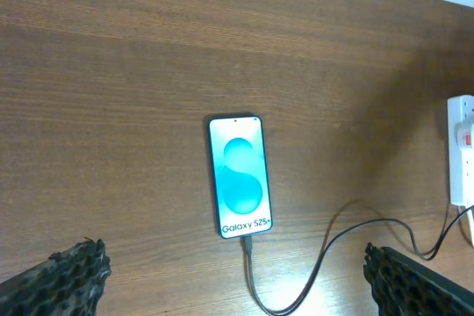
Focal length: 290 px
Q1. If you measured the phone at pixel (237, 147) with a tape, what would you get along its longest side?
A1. 157 mm

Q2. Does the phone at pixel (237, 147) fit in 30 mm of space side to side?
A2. No

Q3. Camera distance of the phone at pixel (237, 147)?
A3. 381 mm

